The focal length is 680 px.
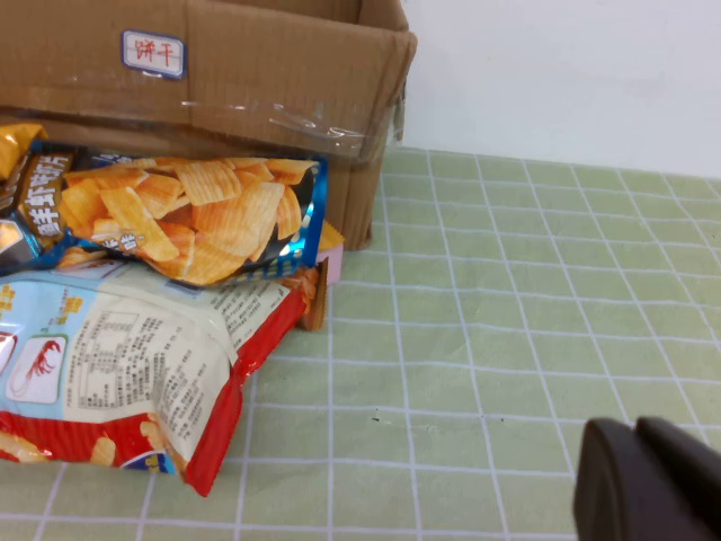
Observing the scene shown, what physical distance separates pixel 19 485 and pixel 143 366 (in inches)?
3.70

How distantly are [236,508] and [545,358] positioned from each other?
24.3 centimetres

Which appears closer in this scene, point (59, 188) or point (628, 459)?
point (628, 459)

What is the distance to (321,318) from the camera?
1.545 ft

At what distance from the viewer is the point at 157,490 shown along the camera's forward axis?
1.201ft

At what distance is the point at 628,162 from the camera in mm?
712

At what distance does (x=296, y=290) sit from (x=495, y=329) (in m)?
0.16

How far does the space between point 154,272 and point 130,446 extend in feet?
0.32

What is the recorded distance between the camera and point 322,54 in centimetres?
42.1

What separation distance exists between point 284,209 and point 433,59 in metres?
0.31

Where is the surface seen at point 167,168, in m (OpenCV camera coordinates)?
(-0.116, -0.070, 0.413)

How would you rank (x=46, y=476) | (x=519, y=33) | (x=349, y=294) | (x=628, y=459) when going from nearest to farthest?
(x=628, y=459)
(x=46, y=476)
(x=349, y=294)
(x=519, y=33)

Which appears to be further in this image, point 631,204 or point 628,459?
point 631,204

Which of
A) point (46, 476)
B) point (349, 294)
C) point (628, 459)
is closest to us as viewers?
point (628, 459)

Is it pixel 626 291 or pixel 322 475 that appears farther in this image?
pixel 626 291

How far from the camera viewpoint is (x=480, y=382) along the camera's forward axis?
46.1 centimetres

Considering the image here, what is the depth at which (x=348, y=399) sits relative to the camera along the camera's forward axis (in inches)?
17.04

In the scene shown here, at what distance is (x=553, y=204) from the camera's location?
65.5 centimetres

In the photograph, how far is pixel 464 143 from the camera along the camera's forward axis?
27.28 inches

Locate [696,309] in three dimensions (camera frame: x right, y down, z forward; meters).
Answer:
(0.274, 0.020, 0.560)

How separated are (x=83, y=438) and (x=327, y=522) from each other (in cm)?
13.3

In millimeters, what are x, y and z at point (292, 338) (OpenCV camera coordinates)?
(-46, 37, 467)

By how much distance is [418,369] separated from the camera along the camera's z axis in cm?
46.3
